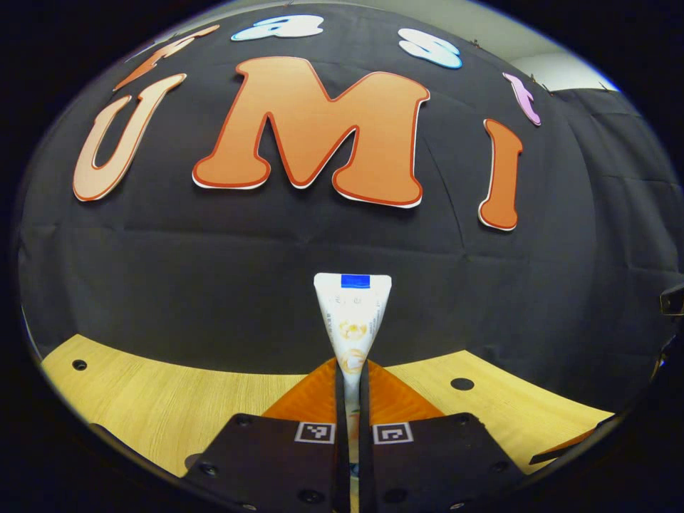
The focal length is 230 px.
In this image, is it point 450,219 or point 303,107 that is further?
point 450,219

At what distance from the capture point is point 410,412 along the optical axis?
0.228 feet

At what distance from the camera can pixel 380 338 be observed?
45.3 cm

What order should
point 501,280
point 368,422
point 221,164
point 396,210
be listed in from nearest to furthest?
point 368,422
point 221,164
point 396,210
point 501,280

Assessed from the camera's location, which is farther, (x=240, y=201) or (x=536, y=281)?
(x=536, y=281)

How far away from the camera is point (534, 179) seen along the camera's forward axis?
1.554ft

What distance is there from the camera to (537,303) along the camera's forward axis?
0.601 meters

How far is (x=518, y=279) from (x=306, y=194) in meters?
0.664

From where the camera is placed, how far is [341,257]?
384 mm

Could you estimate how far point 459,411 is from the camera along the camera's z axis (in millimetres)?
318

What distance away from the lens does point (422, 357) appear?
512 mm

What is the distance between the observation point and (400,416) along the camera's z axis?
0.220ft

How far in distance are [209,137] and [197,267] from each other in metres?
0.242

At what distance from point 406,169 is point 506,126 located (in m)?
0.419

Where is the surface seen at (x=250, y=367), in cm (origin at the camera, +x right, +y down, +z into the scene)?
(-18.7, 25.1, 38.3)

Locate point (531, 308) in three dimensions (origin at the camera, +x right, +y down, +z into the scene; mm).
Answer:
(708, 216, 611)

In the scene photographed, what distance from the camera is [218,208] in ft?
1.019

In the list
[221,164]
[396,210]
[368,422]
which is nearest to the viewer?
[368,422]

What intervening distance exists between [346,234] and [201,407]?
45.7cm

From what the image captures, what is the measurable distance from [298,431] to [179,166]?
0.405m

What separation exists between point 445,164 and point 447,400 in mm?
563

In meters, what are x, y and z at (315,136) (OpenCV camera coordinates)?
(-0.044, -0.218, 0.317)

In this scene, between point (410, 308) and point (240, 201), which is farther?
point (410, 308)
